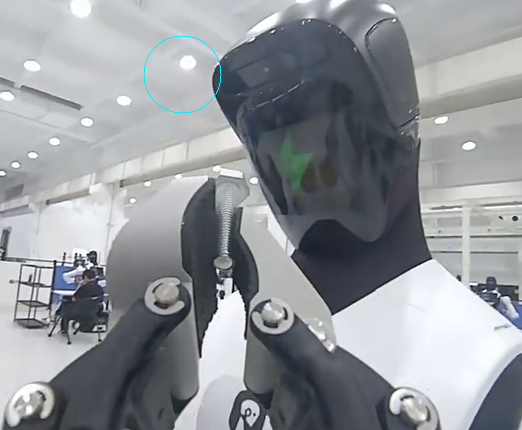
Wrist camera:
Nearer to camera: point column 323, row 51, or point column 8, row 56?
Point column 323, row 51
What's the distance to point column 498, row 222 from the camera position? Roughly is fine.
Approximately 666 centimeters
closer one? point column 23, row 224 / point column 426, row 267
Point column 426, row 267
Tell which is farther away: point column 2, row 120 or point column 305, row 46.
Point column 2, row 120
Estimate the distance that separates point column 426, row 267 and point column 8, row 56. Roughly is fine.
Approximately 659 centimeters
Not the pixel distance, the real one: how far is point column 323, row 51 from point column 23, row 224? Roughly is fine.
Approximately 777 centimeters
